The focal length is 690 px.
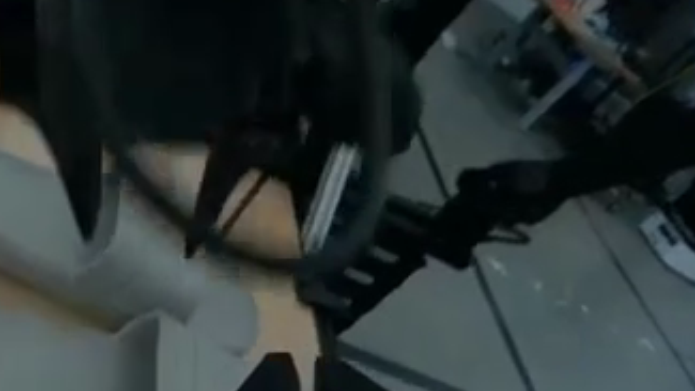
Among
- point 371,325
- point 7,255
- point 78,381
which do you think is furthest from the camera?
point 371,325

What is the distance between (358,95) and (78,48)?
97 mm

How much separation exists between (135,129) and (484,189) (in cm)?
74.6

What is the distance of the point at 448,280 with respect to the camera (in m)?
3.04

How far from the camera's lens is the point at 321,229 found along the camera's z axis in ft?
2.47

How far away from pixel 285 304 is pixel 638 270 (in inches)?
186.94

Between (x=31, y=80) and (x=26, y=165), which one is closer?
(x=31, y=80)

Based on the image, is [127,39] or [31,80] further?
[31,80]

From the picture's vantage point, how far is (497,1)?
5.63 m

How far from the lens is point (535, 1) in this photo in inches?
216.31

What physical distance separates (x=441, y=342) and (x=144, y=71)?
2540mm

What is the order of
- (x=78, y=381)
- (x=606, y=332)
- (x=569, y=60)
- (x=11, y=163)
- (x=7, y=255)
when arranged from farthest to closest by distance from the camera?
1. (x=569, y=60)
2. (x=606, y=332)
3. (x=11, y=163)
4. (x=7, y=255)
5. (x=78, y=381)

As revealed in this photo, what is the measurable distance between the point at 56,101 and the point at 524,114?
5.48 metres

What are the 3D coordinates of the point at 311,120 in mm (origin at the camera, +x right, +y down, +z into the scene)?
(-13, -25, 241)

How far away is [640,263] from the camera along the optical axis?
5055 mm

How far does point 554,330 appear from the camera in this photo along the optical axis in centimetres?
338.8

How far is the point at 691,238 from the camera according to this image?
5330 mm

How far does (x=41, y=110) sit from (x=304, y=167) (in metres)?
0.56

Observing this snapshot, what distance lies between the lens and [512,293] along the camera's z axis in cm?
337.1

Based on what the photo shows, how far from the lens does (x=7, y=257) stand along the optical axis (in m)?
0.38

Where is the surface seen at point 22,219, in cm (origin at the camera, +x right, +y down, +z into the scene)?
(-19.7, 1.3, 39.7)

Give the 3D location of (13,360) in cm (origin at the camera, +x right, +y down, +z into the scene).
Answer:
(-17.2, 8.4, 32.9)
